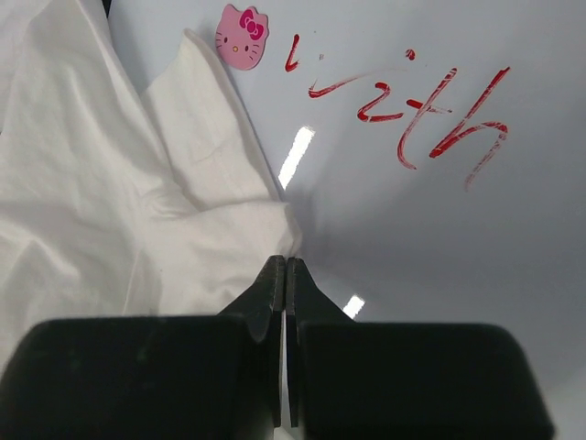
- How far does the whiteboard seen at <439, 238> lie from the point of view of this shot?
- 5 inches from the camera.
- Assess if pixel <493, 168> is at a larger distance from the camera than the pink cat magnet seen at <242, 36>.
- No
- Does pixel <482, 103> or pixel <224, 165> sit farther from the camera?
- pixel <224, 165>
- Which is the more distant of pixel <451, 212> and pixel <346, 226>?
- Farther: pixel <346, 226>
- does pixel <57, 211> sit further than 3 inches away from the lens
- Yes
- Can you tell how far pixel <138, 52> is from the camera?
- Close to 7 inches.
